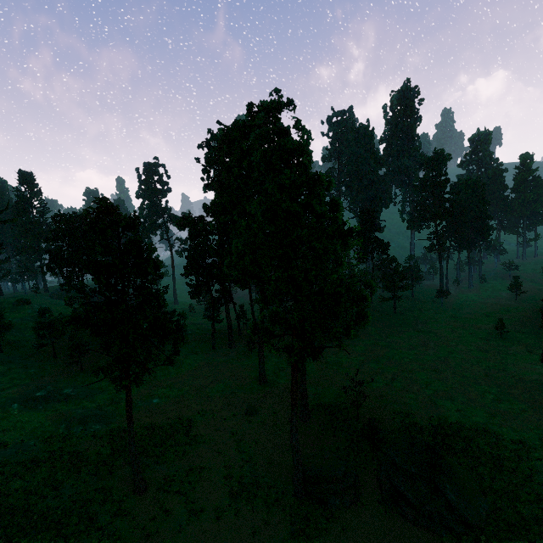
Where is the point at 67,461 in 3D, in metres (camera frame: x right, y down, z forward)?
(-18.85, 17.59, 25.08)

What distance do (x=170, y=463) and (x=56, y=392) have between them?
779 inches

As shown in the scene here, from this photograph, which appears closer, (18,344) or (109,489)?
(109,489)

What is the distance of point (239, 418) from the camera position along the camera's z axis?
33.2 m

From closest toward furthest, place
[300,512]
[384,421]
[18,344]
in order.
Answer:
[300,512]
[384,421]
[18,344]

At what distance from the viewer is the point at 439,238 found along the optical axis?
66.4 m

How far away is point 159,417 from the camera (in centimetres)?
3322

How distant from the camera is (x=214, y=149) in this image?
53.0m

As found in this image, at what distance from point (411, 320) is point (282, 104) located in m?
54.5

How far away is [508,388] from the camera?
115 feet

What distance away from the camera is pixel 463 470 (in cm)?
2345

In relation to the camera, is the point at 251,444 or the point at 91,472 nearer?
the point at 91,472

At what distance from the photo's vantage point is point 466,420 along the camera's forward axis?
99.5ft

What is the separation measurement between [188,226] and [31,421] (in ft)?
112

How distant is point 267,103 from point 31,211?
77432 mm

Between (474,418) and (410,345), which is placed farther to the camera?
(410,345)

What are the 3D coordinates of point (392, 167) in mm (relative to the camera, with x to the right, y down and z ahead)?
(35263, -30314, 79188)

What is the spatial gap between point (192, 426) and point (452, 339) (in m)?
47.8

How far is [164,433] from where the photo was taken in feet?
99.5

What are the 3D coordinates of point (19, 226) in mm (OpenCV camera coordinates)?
(-65381, -11797, 70562)

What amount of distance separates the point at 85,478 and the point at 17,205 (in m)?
77.2

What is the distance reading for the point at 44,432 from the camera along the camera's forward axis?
28.6 m

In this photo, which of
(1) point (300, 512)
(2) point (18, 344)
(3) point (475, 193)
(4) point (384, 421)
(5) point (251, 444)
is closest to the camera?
(1) point (300, 512)
